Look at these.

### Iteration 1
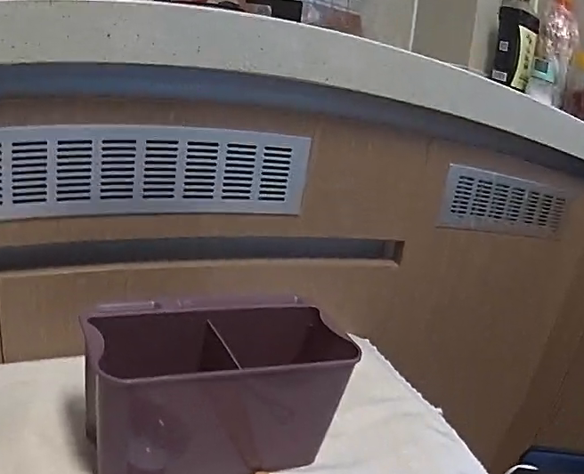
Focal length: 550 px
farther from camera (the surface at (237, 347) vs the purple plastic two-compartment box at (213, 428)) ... surface at (237, 347)
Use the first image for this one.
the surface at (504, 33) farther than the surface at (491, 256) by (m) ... 0.293
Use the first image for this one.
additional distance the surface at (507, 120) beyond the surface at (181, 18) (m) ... 0.209

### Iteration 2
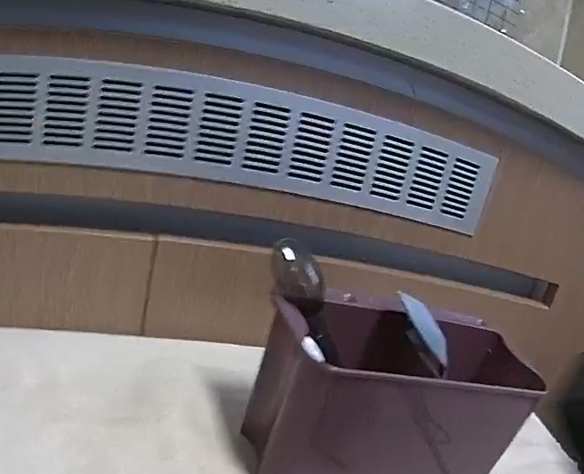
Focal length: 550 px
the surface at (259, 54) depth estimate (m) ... 0.404
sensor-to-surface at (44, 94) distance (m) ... 0.361
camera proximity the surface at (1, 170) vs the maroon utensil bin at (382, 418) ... maroon utensil bin at (382, 418)

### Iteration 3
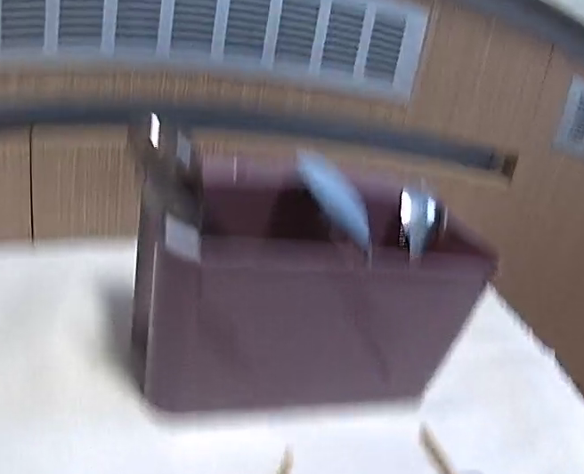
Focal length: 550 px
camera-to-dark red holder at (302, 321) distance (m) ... 0.253
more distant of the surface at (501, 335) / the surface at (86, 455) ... surface at (501, 335)
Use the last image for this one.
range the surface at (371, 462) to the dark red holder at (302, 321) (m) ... 0.092

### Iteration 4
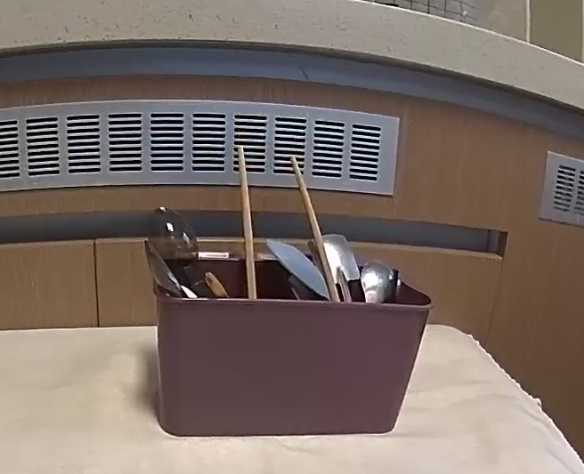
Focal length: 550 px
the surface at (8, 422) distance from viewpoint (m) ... 0.341
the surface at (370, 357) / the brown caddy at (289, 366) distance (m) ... 0.058
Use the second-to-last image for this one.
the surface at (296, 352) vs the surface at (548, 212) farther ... surface at (548, 212)
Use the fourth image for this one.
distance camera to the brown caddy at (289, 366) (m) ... 0.353
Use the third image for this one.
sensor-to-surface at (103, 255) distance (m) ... 0.392
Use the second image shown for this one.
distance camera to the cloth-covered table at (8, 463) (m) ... 0.268
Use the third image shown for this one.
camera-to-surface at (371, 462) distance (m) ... 0.276
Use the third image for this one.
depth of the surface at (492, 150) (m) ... 0.518
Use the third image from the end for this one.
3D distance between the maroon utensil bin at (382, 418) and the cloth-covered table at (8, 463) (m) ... 0.222
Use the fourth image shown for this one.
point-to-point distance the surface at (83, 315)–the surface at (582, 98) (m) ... 0.596
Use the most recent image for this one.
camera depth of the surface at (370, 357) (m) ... 0.365
